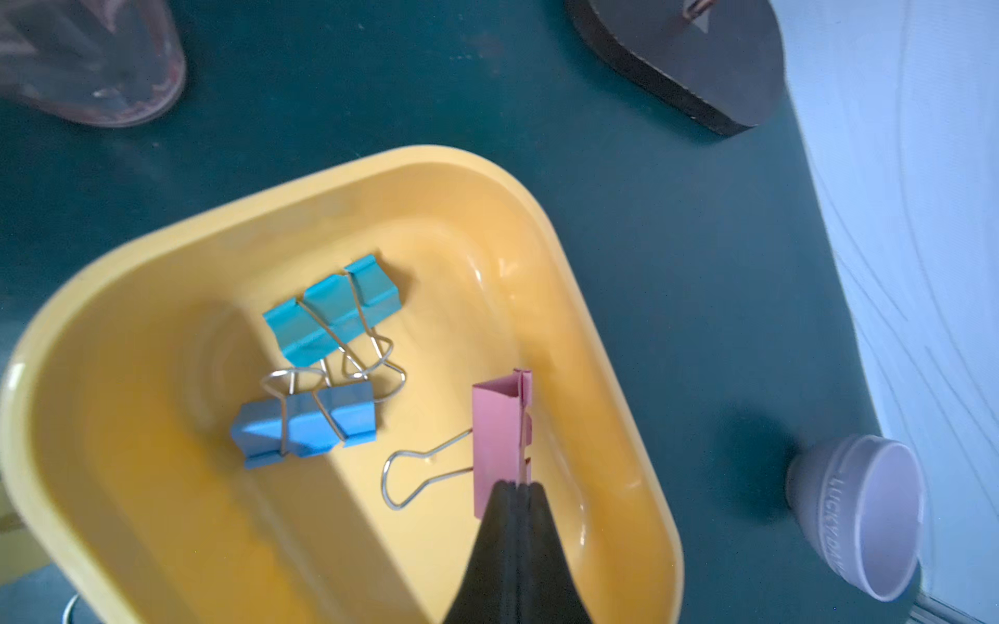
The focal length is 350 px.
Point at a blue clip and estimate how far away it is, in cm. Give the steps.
Pixel: (307, 343)
Edge pixels: (318, 283), (351, 340)
Apparent size = √((351 − 318)² + (340 − 283)²) = 66 px
Actual size ≈ 2.8 cm
Distance = focal length × actual size / apparent size = 350 × 2.8 / 66 = 14.8 cm
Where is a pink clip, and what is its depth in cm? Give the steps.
Pixel: (508, 438)
Edge pixels: (473, 444), (530, 443)
Apparent size = √((530 − 473)² + (444 − 443)²) = 57 px
Actual size ≈ 1.8 cm
Distance = focal length × actual size / apparent size = 350 × 1.8 / 57 = 11.1 cm
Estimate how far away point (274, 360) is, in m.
0.16
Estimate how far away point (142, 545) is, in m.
0.10
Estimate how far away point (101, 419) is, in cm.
9.9
